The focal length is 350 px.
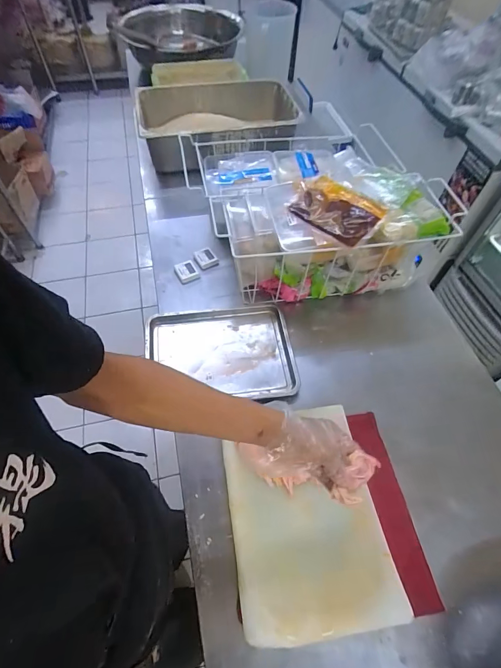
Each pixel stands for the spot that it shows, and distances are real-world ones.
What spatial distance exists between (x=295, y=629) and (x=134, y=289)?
170.2 centimetres

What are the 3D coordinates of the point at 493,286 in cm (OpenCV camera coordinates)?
(99.5, -19.4, 143.1)

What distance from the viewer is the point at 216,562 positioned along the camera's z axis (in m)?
0.561

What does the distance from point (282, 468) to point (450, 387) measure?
1.540ft

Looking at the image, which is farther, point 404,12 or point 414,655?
point 404,12

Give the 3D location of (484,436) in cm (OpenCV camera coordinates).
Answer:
(45.2, 19.9, 67.3)

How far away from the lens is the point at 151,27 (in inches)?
59.03

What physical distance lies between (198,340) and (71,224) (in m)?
1.901

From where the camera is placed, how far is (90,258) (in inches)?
81.72

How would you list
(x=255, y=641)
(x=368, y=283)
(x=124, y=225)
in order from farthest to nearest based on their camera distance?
(x=124, y=225) → (x=368, y=283) → (x=255, y=641)

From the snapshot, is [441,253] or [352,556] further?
[441,253]

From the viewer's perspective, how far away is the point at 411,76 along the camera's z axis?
148.6 cm

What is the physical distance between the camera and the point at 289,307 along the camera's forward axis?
2.801ft

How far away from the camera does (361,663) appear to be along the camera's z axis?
492 millimetres

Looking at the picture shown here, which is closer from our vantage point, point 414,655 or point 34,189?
point 414,655

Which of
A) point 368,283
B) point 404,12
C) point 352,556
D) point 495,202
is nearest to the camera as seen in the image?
point 352,556

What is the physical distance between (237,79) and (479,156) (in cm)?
93.0

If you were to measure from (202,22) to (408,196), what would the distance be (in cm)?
157.3

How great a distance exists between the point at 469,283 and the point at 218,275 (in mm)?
1186

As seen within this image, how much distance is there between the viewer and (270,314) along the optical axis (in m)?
0.823

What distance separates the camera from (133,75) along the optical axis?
5.568 ft

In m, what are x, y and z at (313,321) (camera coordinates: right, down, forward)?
(0.149, -0.031, 0.828)

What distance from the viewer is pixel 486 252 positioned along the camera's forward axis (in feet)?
4.758
